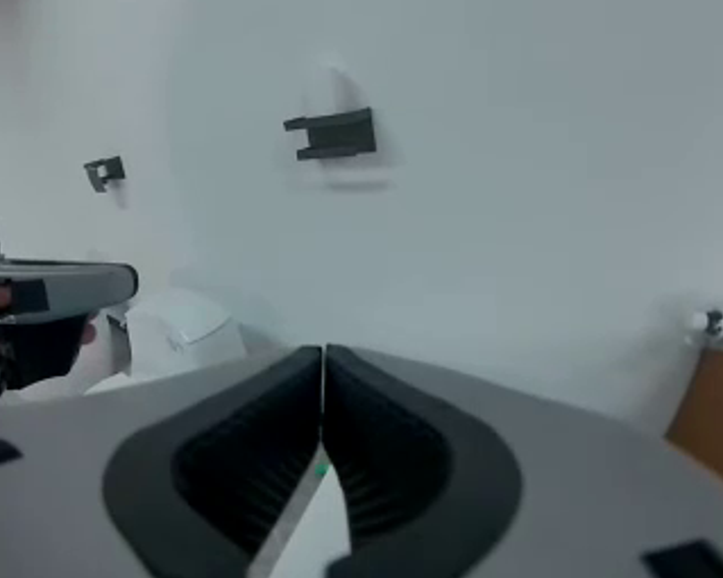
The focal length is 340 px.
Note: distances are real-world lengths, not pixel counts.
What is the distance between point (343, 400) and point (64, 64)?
1.932 m

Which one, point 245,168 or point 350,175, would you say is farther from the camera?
point 245,168

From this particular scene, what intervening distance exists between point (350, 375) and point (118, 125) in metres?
1.444

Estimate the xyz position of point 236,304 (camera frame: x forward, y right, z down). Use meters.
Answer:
(1.194, -0.438, 0.069)

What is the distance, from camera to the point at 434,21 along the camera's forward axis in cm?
49.8

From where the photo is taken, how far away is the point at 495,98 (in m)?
0.543

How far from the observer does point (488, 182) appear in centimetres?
63.7

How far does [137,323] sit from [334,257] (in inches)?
27.15

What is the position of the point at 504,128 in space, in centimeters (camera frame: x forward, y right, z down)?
(56.8, 27.4, -28.3)

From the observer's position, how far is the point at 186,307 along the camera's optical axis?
95.8 cm

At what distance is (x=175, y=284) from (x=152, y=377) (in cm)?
44.2

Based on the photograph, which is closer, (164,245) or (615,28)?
(615,28)

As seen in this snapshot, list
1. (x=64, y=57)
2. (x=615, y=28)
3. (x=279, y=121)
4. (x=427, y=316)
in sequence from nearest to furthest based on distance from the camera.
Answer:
(x=615, y=28)
(x=279, y=121)
(x=427, y=316)
(x=64, y=57)

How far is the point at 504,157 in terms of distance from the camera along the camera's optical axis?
59.8 centimetres

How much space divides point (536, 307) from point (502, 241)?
171mm

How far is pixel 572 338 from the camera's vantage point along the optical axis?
2.433ft

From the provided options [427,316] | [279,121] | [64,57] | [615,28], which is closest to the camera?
[615,28]

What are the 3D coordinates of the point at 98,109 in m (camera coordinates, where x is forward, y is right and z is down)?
(1.029, -1.094, -0.676)

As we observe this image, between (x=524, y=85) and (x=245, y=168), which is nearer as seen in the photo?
(x=524, y=85)

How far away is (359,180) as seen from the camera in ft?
2.449

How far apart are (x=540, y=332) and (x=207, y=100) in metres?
1.041

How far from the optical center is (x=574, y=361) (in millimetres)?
768

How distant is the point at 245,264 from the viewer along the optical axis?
1063 mm
